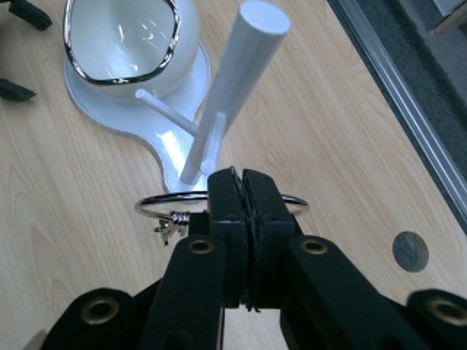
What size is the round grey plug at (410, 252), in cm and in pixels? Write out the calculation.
Real size: about 5.0 cm
Endpoints: (410, 231), (410, 271)
Size in pixels = 271 - 231 = 40 px
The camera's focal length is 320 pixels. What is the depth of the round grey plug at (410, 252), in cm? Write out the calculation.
Depth = focal length * real size / size in pixels = 320 * 5.0 / 40 = 40.0 cm
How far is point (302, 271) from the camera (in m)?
0.065
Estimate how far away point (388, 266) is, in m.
0.377
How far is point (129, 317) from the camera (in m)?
0.057
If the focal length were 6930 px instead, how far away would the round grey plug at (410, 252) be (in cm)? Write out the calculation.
Depth = focal length * real size / size in pixels = 6930 * 5.0 / 40 = 866.2 cm
